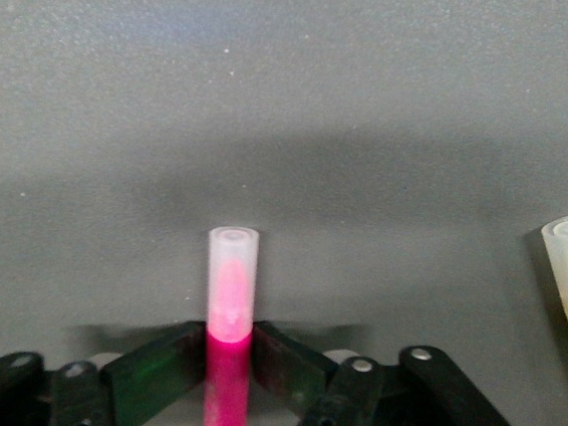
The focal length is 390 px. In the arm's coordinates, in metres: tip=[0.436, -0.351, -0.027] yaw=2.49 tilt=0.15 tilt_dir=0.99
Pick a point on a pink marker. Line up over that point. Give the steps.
Pink marker: pixel (231, 303)
Going straight down, the gripper lands at: (231, 344)
Gap right in the picture ≈ 0.003 m
Gap up in the picture ≈ 0.037 m
Picture right, in the arm's axes = (cos(yaw), sin(yaw)) = (cos(2.49), sin(2.49)) = (-0.795, 0.606)
Picture up, in the arm's axes = (-sin(yaw), cos(yaw)) = (-0.606, -0.795)
Move = gap right × picture right + gap up × picture up = 0.003 × (-0.795, 0.606) + 0.037 × (-0.606, -0.795) = (-0.025, -0.028) m
New position = tip + move = (0.436, -0.351) + (-0.025, -0.028) = (0.411, -0.379) m
Length of the move = √((-0.025)² + (-0.028)²) = 0.038 m
Already lined up (within 0.02 m)? 0.038 ≥ 0.02, so no
